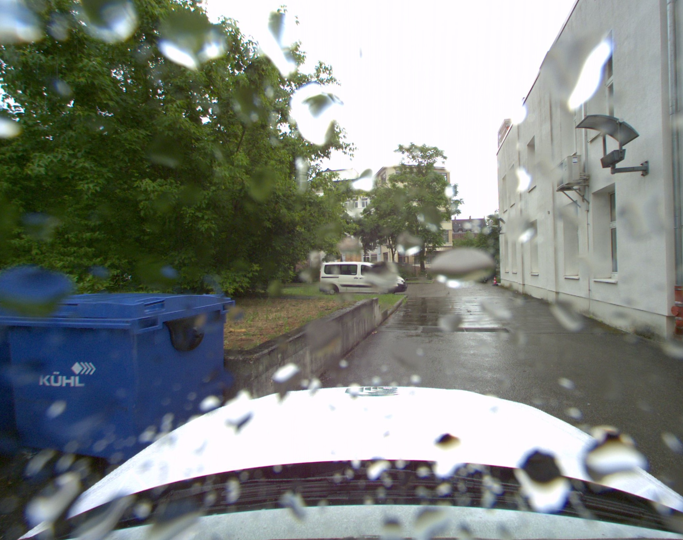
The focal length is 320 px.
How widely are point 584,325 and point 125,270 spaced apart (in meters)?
10.2

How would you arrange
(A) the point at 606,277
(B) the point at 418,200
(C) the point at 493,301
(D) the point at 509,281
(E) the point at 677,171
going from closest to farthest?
(E) the point at 677,171
(A) the point at 606,277
(C) the point at 493,301
(D) the point at 509,281
(B) the point at 418,200

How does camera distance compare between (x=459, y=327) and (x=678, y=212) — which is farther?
(x=459, y=327)

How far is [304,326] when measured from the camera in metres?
4.44

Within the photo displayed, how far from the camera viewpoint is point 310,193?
29.8ft

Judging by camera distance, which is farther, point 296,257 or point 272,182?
point 296,257

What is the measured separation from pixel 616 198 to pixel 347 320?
22.0 ft

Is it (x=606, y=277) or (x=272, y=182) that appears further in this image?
(x=606, y=277)

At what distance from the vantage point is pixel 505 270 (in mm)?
19099

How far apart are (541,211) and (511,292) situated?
5.18m

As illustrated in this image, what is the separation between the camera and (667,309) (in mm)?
5347

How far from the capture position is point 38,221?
240 inches

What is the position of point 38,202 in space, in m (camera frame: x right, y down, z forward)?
(-5.87, -1.31, 6.74)

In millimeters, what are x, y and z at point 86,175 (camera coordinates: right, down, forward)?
(-3911, -1447, 5273)

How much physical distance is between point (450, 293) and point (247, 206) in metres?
12.3

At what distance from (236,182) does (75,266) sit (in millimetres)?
3014

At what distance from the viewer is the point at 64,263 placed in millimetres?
5414

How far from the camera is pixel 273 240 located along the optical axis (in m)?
8.55

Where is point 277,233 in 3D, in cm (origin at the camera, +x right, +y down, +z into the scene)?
(-164, -96, 860)

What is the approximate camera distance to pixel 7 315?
8.02 feet

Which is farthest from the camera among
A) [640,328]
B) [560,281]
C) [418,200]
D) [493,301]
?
[418,200]

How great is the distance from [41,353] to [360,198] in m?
6.41

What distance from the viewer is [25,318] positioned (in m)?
2.40
